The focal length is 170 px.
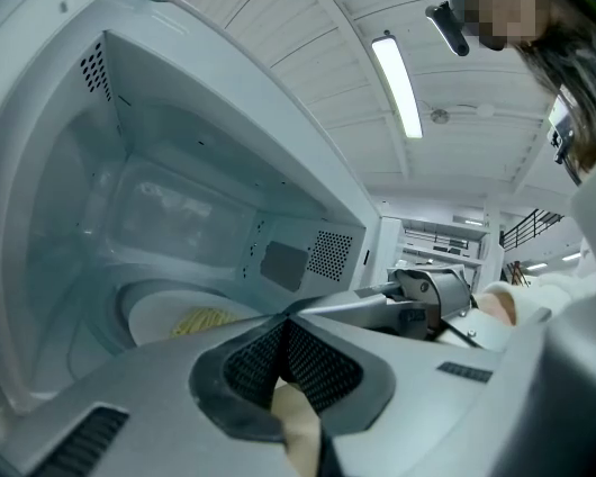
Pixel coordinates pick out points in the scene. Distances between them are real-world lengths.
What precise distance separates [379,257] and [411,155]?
2.978m

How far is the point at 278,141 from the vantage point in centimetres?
9.3

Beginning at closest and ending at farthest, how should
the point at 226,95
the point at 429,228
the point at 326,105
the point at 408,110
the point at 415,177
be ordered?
the point at 226,95 < the point at 408,110 < the point at 326,105 < the point at 429,228 < the point at 415,177

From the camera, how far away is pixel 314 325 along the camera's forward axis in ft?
0.288

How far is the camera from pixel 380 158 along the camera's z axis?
2645 mm

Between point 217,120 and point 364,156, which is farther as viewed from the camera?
point 364,156

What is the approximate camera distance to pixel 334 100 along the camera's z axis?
181.7 centimetres

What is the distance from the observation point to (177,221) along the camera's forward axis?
27.0 centimetres

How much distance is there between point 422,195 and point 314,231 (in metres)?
3.766

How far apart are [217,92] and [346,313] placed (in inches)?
5.98

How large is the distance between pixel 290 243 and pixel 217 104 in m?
0.249

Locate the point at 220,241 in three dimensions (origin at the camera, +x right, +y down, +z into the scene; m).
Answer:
(-0.166, 0.007, 0.345)

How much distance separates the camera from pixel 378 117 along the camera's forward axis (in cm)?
184.3

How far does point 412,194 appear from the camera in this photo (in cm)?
309.3

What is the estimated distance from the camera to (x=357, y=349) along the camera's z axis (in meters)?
0.065

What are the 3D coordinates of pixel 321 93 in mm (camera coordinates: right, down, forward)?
(320, -1842, 1768)

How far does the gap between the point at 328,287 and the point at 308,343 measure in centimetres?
15.8

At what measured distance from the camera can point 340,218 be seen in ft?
0.727

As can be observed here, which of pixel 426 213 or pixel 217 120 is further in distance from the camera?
pixel 426 213

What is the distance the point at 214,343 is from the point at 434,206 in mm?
4022

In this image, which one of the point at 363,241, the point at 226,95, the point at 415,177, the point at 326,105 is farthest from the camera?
the point at 415,177

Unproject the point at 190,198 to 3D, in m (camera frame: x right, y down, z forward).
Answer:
(-0.200, -0.075, 0.278)

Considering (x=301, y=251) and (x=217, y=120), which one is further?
(x=301, y=251)
